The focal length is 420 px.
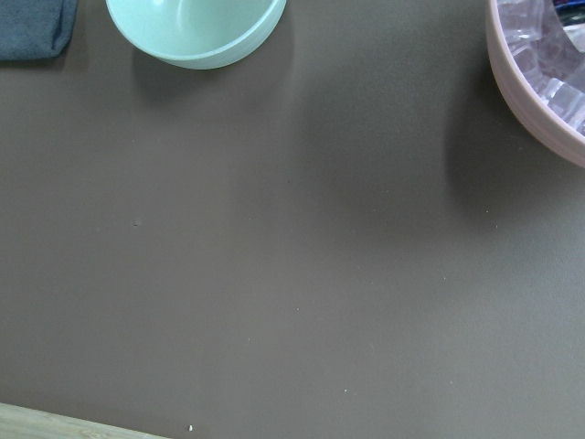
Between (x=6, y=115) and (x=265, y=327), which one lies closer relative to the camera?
(x=265, y=327)

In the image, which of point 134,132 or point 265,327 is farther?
point 134,132

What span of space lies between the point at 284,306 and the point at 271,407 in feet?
0.233

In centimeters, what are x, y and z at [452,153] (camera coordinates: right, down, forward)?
(11.0, -4.5, 29.5)

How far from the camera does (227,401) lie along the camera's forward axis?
30.6 cm

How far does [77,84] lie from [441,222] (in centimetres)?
31.5

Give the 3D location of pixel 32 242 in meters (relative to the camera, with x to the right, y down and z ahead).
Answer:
(-0.217, 0.020, 0.350)

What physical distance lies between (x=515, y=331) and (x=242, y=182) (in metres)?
0.215

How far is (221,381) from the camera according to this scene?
0.309 m

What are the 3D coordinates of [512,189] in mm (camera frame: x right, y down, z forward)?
(148, -19, 285)

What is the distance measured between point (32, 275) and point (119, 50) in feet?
0.656

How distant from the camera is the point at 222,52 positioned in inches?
11.00

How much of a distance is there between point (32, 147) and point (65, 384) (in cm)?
19.8

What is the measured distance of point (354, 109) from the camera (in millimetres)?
311

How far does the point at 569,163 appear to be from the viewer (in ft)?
0.919

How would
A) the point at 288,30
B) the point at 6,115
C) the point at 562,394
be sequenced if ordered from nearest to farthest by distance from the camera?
1. the point at 562,394
2. the point at 288,30
3. the point at 6,115

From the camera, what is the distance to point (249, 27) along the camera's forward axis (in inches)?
12.87

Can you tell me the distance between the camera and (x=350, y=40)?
317 mm

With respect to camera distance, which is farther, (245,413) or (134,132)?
(134,132)

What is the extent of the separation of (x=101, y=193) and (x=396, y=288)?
24.2 centimetres

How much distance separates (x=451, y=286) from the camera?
28.6 cm

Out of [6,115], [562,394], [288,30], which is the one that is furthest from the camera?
[6,115]

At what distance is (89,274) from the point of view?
33.7 cm
